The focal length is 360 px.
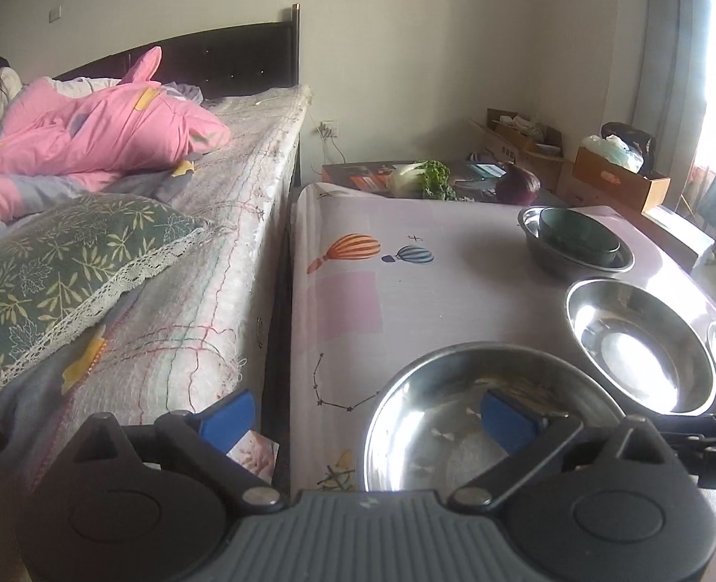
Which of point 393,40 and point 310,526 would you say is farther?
point 393,40

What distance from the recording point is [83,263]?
240 millimetres

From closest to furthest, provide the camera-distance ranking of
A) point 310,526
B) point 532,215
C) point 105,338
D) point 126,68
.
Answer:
1. point 310,526
2. point 105,338
3. point 532,215
4. point 126,68

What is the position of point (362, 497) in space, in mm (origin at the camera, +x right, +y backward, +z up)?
(1, -58, -38)

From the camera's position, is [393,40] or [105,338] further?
[393,40]

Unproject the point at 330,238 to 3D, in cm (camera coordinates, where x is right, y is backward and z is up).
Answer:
(-3.6, -46.3, 6.8)

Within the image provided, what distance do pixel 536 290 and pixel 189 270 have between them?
360 mm

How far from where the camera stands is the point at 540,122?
1.655m

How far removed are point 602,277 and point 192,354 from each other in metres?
0.408

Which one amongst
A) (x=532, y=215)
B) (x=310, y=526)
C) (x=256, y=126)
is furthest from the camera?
(x=256, y=126)

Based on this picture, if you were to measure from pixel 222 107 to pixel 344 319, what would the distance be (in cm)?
135.6

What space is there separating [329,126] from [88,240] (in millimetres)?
1718

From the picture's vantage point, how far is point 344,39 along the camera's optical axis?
4.835ft

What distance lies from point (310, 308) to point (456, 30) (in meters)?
1.871

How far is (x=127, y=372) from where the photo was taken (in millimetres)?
174

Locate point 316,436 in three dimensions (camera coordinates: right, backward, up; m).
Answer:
(-0.031, -0.246, -0.106)

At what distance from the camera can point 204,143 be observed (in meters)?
0.637

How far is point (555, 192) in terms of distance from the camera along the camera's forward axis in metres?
1.625

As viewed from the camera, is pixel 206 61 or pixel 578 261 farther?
pixel 206 61

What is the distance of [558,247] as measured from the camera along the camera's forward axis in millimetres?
377

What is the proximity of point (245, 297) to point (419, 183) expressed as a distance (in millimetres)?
449

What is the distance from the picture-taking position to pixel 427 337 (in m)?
0.313

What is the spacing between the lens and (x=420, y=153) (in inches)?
74.42
